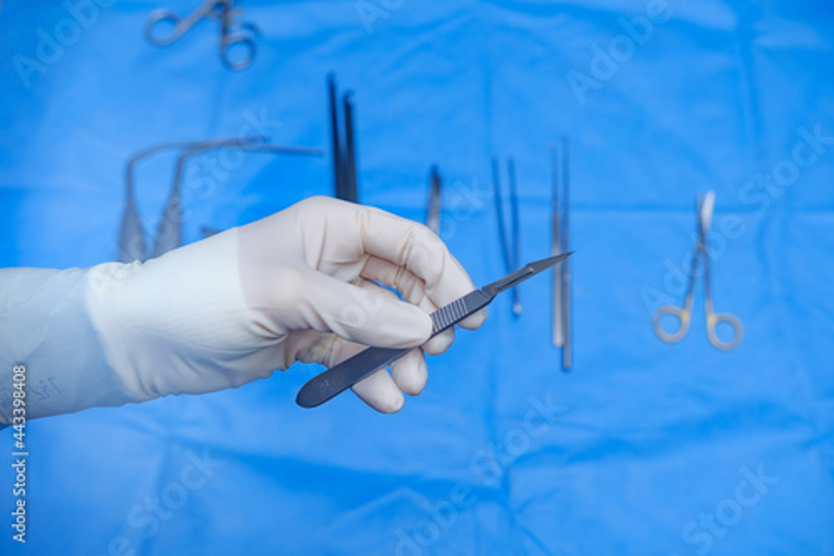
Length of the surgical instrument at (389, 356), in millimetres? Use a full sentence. In the real world, the longest dimension of the surgical instrument at (389, 356) is about 166 millimetres.
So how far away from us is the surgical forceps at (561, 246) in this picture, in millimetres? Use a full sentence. The surgical forceps at (561, 246) appears at a camera distance of 568 millimetres.
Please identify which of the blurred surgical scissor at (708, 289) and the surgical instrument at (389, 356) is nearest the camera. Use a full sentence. Between the blurred surgical scissor at (708, 289) and the surgical instrument at (389, 356), the lens is nearest to the surgical instrument.
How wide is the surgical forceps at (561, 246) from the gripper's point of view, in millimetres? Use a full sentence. The surgical forceps at (561, 246) measures 12 millimetres across.
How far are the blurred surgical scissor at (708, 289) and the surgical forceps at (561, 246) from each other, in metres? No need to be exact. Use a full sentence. Between the blurred surgical scissor at (708, 289) and the surgical forceps at (561, 246), the distance is 0.10 metres.
